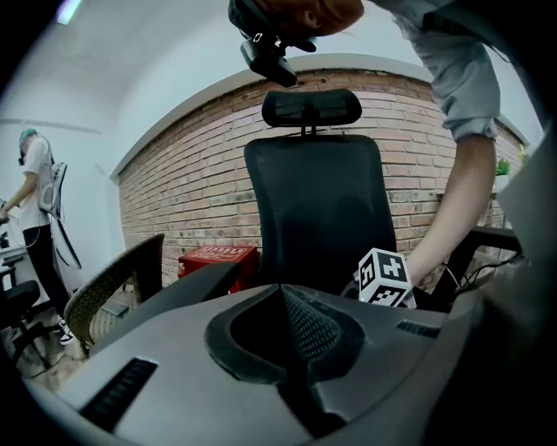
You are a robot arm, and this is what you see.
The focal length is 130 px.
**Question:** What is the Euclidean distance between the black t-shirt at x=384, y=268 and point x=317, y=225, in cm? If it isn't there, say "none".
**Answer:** none

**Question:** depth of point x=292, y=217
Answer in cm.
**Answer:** Looks like 42.3 cm.

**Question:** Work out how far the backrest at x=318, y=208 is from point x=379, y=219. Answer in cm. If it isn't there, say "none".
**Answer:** Best guess: 22.4 cm.

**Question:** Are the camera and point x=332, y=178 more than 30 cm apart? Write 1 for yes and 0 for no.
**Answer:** 1

